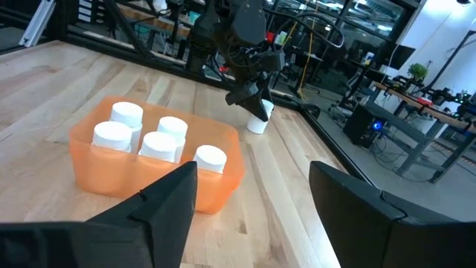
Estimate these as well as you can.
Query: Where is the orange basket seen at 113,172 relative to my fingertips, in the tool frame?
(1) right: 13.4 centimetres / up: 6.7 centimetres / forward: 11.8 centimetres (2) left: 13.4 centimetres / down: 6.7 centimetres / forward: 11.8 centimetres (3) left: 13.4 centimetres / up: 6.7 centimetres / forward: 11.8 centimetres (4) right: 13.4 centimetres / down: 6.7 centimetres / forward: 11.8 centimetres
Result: (2)
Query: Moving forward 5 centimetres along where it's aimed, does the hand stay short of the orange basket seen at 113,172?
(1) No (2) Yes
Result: (2)
